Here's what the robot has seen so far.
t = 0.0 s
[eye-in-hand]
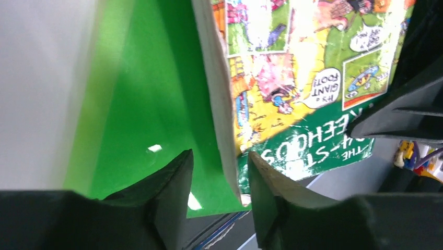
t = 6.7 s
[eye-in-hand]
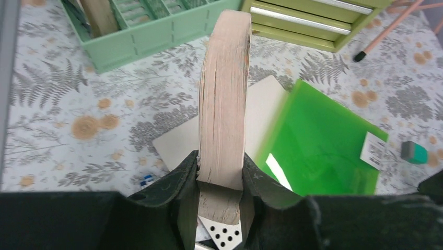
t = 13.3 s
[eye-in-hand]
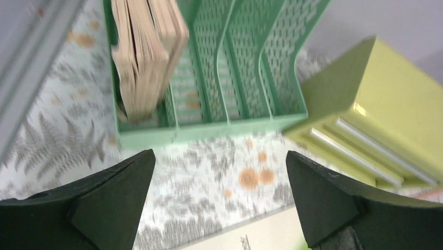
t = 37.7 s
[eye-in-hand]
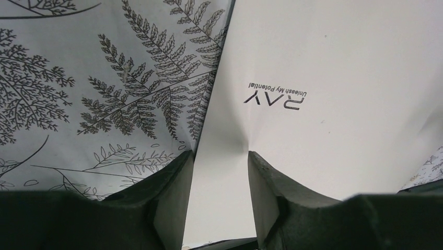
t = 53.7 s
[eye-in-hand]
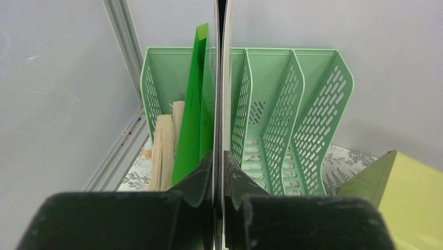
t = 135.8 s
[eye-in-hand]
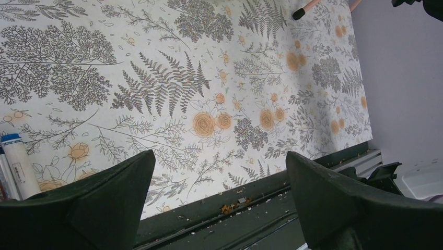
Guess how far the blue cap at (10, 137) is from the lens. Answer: 21.6 centimeters.
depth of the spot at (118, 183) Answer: 9.8 centimeters.
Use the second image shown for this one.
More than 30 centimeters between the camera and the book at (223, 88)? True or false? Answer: False.
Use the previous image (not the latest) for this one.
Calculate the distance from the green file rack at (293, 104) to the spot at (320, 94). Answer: 10.0 centimeters.
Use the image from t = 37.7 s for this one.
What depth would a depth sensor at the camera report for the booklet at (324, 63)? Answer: 13.2 centimeters.
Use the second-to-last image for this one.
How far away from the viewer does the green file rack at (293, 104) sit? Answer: 38.6 centimeters.
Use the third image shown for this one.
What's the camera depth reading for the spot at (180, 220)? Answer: 36.9 centimeters.
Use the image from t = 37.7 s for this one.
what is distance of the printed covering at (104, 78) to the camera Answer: 10.7 centimeters.
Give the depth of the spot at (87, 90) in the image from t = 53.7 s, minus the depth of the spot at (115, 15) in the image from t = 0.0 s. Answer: 31.5 centimeters.
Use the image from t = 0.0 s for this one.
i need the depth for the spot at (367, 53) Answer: 14.3 centimeters.
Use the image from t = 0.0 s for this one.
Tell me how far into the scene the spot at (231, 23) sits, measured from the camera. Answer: 11.3 centimeters.
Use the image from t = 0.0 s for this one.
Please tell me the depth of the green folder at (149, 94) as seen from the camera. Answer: 15.3 centimeters.
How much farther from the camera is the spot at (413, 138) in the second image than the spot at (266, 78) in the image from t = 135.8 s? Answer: 8.7 centimeters.
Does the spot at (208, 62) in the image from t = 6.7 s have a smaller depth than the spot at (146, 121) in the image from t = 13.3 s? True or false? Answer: True.
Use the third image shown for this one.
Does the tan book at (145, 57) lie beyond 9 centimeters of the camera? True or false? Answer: True.
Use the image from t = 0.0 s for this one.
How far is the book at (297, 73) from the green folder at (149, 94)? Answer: 9.8 centimeters.
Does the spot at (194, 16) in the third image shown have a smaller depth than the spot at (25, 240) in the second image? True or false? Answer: False.
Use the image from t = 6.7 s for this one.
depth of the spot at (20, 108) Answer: 39.2 centimeters.
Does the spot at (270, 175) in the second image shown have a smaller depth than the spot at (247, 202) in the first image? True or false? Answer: False.
